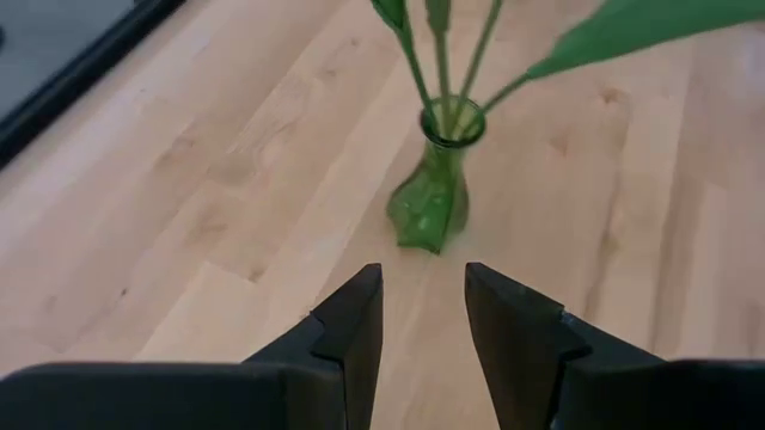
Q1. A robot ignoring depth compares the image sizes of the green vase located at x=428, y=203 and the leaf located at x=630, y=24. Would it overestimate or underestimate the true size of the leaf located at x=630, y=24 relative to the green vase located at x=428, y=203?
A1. Overestimate.

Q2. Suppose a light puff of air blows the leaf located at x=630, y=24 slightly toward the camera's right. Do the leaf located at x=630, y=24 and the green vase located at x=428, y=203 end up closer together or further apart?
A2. Further apart.

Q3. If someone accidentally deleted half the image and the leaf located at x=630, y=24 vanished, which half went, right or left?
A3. Right.

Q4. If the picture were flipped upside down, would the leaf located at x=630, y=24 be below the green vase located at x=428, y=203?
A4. Yes.

